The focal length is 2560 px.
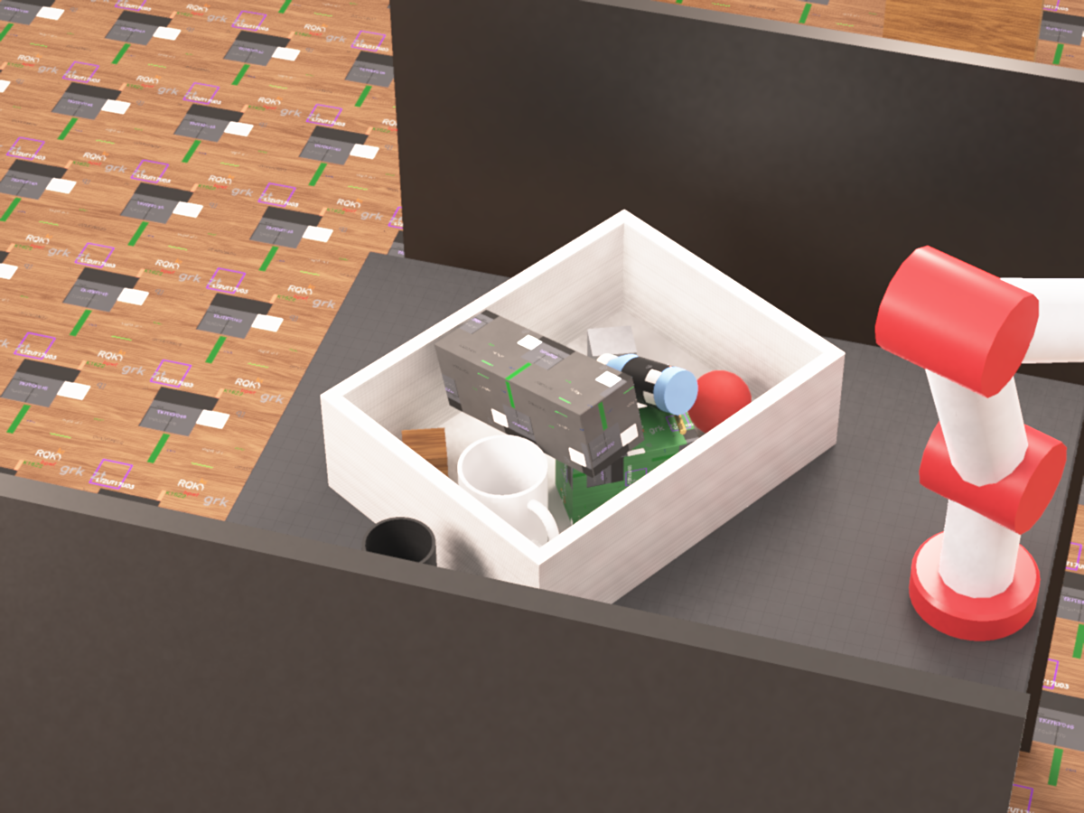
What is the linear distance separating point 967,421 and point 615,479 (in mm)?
416

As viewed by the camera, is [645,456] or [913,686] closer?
[913,686]

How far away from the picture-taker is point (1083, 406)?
2556 mm

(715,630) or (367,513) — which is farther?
(367,513)

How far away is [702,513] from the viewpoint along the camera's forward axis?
94.58 inches

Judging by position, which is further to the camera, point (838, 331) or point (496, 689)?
point (838, 331)

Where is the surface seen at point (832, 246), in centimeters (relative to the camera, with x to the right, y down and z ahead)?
(30.9, -17.1, 272.1)

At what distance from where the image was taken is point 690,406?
240.4 centimetres

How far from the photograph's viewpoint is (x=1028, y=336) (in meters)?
2.027

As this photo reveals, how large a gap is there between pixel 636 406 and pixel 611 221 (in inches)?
11.79

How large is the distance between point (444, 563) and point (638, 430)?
0.218 m

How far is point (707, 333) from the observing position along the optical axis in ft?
8.432

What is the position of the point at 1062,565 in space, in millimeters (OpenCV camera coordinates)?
(598, 182, 2937)

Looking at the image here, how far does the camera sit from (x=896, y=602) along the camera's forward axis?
93.20 inches

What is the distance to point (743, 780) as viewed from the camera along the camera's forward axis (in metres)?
1.694

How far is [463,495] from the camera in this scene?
2304mm

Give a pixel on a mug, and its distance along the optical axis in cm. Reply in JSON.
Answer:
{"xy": [510, 484], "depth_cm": 243.4}

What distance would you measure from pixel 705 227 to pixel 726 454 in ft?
1.462
